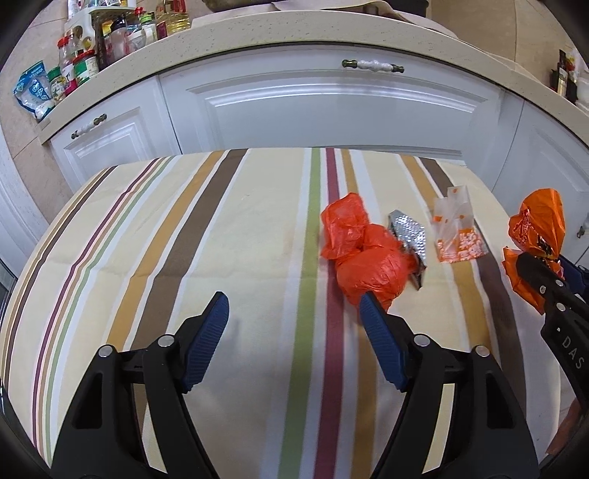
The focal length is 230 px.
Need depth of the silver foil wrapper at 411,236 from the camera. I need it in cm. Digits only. 17.1
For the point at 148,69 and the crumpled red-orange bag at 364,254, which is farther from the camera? point at 148,69
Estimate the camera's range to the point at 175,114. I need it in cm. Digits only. 35.4
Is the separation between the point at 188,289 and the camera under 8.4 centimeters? no
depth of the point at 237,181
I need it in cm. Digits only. 26.4
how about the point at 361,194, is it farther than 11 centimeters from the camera yes
